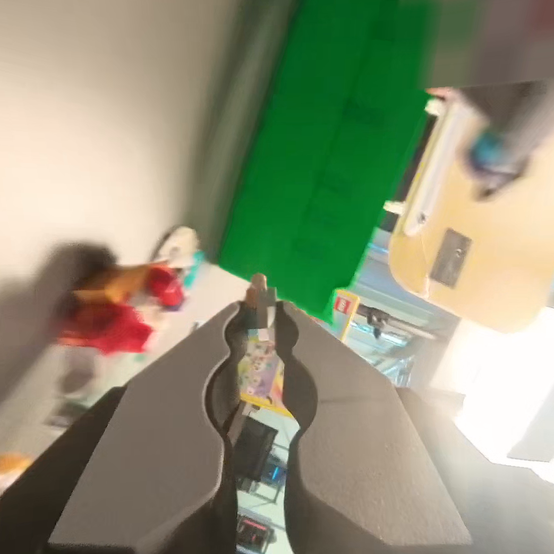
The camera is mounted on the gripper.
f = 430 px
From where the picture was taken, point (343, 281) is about 314 mm away.
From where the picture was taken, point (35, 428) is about 151 mm away.
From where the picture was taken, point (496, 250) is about 579 mm away.
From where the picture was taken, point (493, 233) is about 580 mm away.
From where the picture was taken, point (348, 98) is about 304 mm away.
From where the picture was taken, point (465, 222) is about 569 mm away.
